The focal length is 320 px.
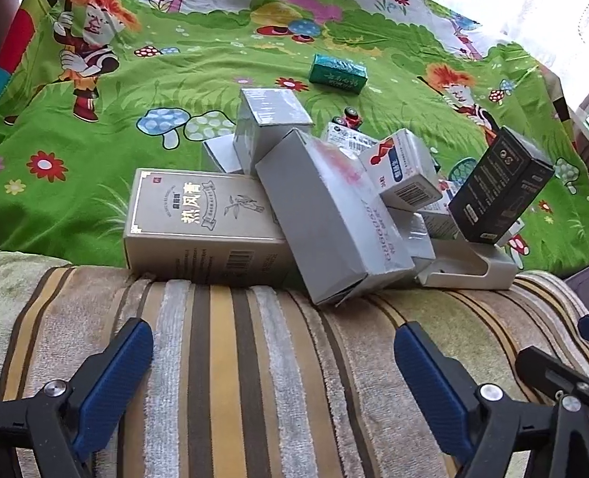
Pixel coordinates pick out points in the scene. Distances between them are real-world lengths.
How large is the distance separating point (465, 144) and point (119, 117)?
0.427m

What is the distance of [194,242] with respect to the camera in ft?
0.521

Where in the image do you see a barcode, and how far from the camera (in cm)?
(239,262), 17.8 cm

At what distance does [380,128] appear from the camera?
35.2cm

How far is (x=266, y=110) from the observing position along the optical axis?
177mm

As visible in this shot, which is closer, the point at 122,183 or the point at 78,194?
the point at 78,194

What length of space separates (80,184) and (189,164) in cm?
9.0

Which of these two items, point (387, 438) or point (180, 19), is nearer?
point (387, 438)

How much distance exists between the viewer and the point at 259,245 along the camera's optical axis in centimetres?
17.1

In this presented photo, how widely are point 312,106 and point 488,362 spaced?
1.022 ft

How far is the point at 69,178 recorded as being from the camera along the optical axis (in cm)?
19.8

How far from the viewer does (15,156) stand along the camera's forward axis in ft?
0.580

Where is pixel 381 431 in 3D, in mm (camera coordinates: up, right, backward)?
(-69, 32, -99)

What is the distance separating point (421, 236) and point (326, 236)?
9.2 cm

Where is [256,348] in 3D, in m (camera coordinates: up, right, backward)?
(-0.043, -0.014, -0.121)

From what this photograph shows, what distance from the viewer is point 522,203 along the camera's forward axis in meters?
0.191

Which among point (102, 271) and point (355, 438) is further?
point (102, 271)

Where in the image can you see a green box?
(339, 73)

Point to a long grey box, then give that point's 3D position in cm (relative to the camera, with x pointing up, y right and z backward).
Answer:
(330, 226), at (0.6, 1.7, -15.2)

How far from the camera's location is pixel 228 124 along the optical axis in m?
0.291
